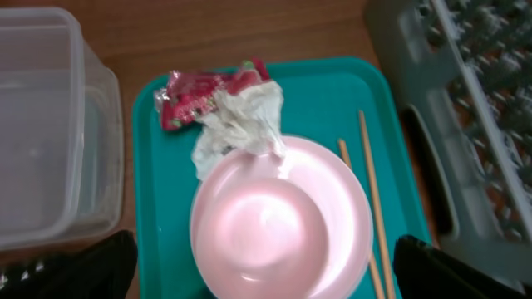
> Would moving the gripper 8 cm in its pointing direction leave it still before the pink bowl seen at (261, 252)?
Yes
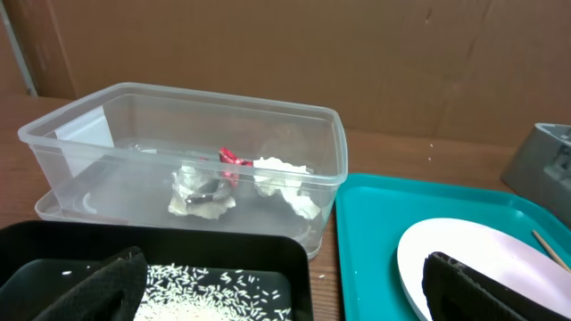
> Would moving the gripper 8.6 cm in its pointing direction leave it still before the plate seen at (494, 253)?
Yes
